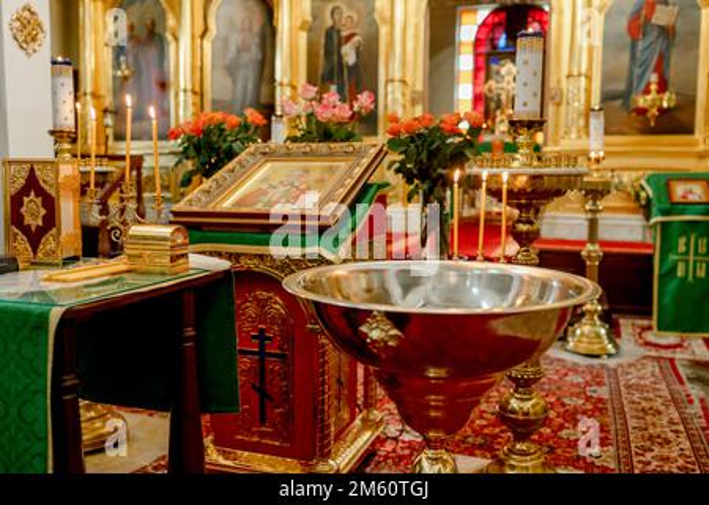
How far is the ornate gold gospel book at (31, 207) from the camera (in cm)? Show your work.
Edges: (28, 159), (31, 264)
Actual span ≈ 28.2 cm
Apparent span = √((31 - 28)² + (264 - 159)²) = 105 px
Focal length ≈ 710 px
Distance from the camera = focal length × actual span / apparent span = 710 × 28.2 / 105 = 190.7 cm
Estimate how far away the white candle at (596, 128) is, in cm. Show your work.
Edges: (596, 108), (596, 154)
Actual span ≈ 31.9 cm
Apparent span = 154 - 108 = 46 px
Distance from the camera = focal length × actual span / apparent span = 710 × 31.9 / 46 = 492.4 cm
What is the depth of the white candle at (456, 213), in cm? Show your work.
Edges: (456, 169), (455, 259)
Actual span ≈ 21.7 cm
Apparent span = √((456 - 455)² + (259 - 169)²) = 90 px
Distance from the camera = focal length × actual span / apparent span = 710 × 21.7 / 90 = 171.2 cm
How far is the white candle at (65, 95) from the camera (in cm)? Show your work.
Edges: (62, 58), (64, 130)
Actual span ≈ 28.4 cm
Apparent span = √((64 - 62)² + (130 - 58)²) = 72 px
Distance from the camera = focal length × actual span / apparent span = 710 × 28.4 / 72 = 280.1 cm
